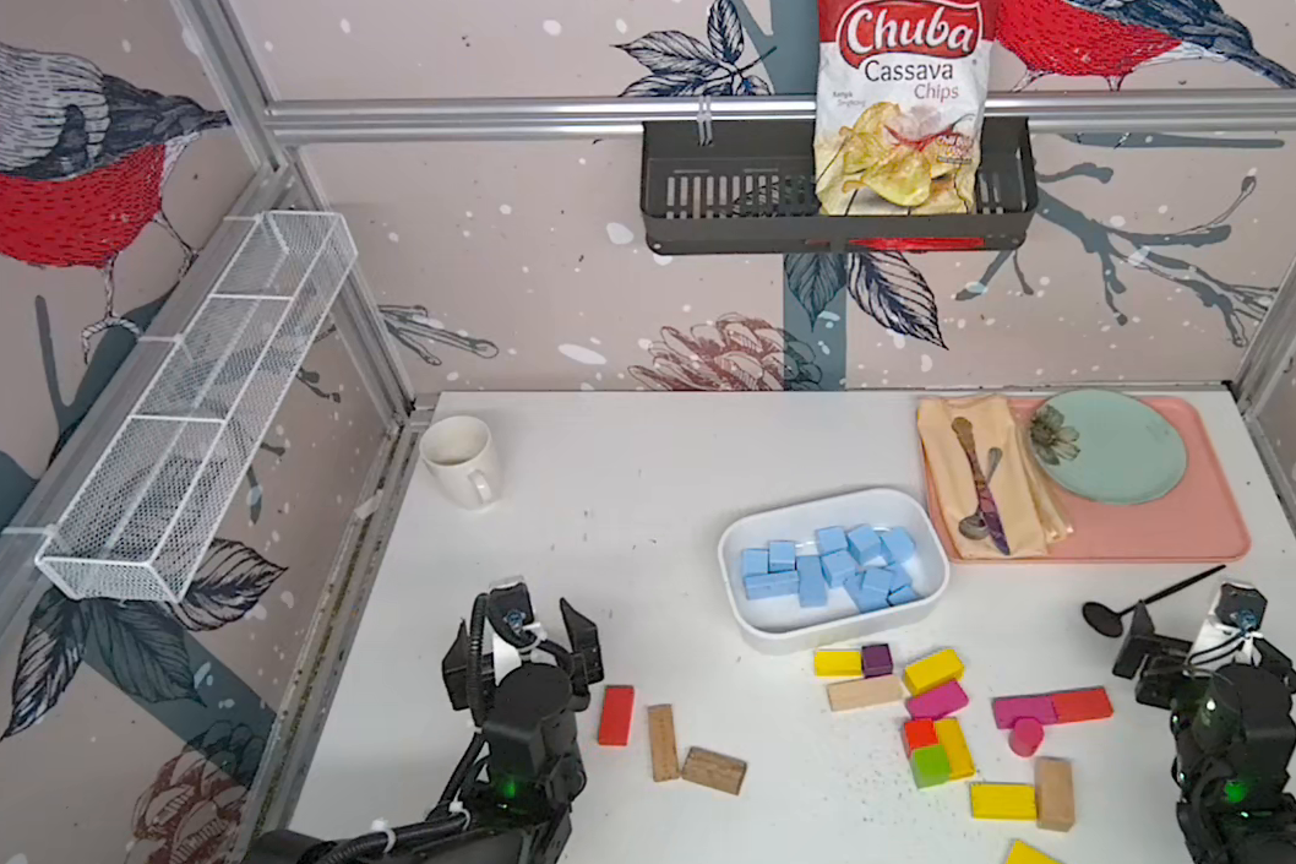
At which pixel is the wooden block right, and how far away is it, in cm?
(1055, 776), 86.8 cm
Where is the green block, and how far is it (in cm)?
(931, 762), 88.6 cm
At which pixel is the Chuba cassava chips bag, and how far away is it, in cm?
(900, 102), 86.4 cm
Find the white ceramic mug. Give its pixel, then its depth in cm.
(455, 447), 107.5 cm
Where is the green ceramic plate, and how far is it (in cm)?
(1110, 447), 115.0 cm
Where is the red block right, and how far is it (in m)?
(1084, 704), 0.922 m
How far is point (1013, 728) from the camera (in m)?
0.905
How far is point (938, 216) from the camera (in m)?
0.889
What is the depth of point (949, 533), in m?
1.064
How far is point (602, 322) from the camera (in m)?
1.188
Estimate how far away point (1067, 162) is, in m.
1.027
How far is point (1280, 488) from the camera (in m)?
1.183
